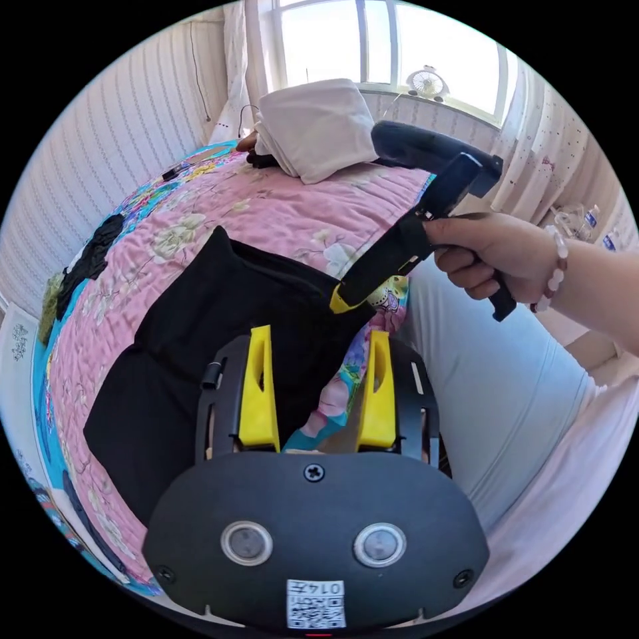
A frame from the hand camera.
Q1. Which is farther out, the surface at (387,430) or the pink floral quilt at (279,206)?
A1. the pink floral quilt at (279,206)

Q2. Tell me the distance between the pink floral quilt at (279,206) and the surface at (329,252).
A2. approx. 21.2 cm

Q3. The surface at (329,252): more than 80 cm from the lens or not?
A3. nope

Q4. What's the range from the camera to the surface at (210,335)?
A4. approx. 25.4 cm

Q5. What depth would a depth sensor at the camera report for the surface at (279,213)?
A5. approx. 38.4 cm

